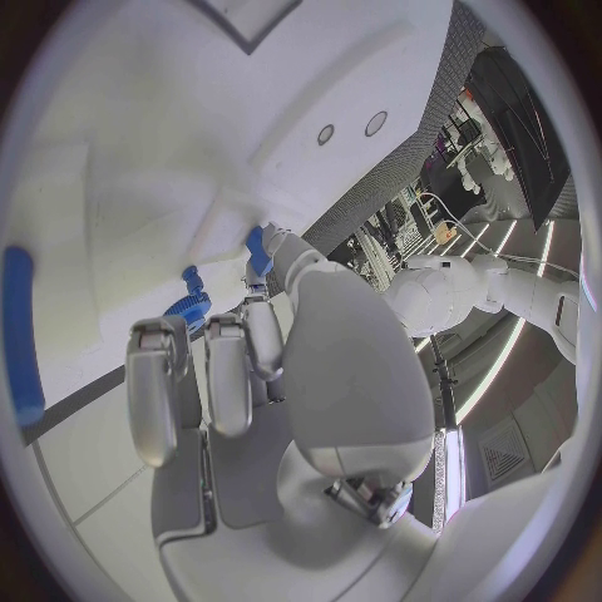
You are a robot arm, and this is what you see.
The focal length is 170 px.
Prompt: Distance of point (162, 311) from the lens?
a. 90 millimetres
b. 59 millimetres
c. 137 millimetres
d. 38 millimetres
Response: c

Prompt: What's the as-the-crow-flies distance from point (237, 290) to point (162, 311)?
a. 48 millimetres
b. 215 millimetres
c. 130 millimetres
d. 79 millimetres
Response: c

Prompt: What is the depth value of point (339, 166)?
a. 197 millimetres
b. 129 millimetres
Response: b

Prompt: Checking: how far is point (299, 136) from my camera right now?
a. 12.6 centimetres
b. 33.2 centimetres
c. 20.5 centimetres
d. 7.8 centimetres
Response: d

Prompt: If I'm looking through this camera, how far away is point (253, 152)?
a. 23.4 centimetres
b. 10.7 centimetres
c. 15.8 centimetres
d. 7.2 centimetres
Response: d

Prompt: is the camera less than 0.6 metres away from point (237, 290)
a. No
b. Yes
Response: b

